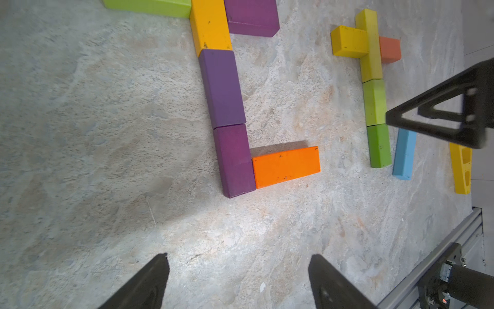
Input: In this picture, the orange block at (278, 168) is left of the gripper or right?
Output: I'm going with right.
Input: Should the arm shift up or down, in the image from its camera, to be aimed at the purple block at (230, 136)?
Output: Up in the wrist-cam view.
Input: Find the depth of the orange block at (278, 168).
Output: Looks like 17.1 cm.
Input: How far apart are the jaw tips and the yellow block at (208, 13)?
Output: Around 17.1 cm to the yellow block at (208, 13).
Input: Project the fingertip-to-purple block at (230, 136) vector onto the approach axis: how long is it?
Output: 8.0 cm.
